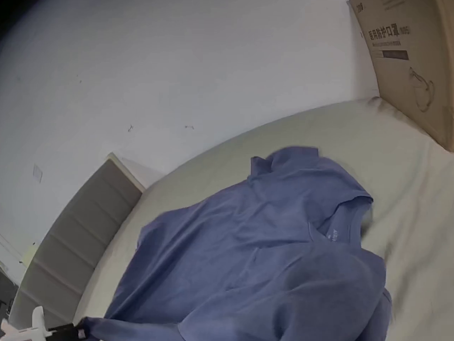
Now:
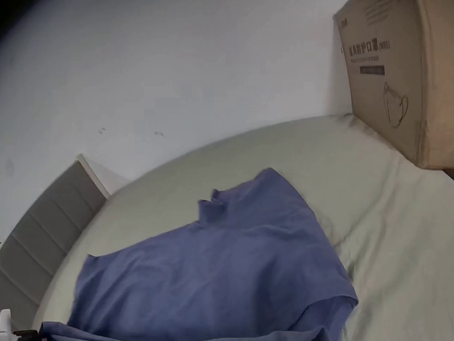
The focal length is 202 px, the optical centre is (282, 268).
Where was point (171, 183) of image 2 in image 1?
[209, 173]
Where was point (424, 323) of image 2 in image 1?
[453, 294]
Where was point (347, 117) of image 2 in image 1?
[375, 100]
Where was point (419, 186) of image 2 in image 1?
[449, 169]
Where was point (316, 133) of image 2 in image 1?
[347, 118]
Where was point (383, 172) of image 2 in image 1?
[415, 156]
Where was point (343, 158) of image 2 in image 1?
[376, 143]
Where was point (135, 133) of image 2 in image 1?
[166, 128]
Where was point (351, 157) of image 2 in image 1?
[384, 142]
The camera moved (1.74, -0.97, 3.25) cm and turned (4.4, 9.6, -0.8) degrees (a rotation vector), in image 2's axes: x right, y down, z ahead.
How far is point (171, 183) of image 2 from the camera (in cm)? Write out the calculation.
Same point in image 1: (209, 173)
Lens distortion: too large to triangulate
Estimated depth ~ 58.4 cm
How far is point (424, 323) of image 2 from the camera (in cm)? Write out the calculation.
Same point in image 1: (453, 294)
Lens distortion: too large to triangulate
Estimated depth ~ 16.8 cm
